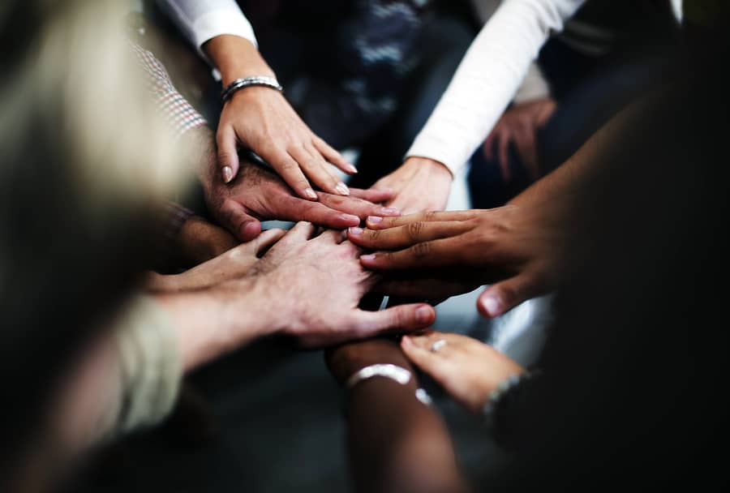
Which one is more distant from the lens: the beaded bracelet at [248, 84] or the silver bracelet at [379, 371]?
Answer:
The beaded bracelet, I'd say.
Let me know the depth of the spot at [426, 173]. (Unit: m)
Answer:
0.66 meters or so.
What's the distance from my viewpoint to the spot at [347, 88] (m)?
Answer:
The spot at [347, 88] sits about 0.75 meters away.
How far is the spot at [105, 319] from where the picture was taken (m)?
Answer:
Around 0.37 meters.
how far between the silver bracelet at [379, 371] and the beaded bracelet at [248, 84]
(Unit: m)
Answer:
Estimated: 0.38 meters.
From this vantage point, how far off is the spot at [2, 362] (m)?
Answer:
0.34 meters or so.
